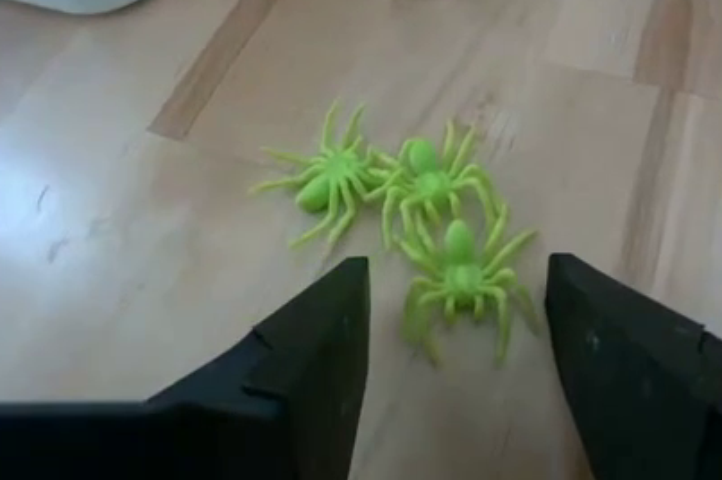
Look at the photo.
If the gripper were moved to the right, would it end up farther from the green spider at (337, 178)? Format: JSON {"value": true}
Does a forward translation of 3cm leave the gripper's fingertips short of the point level with the green spider at (337, 178)? Format: JSON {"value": false}
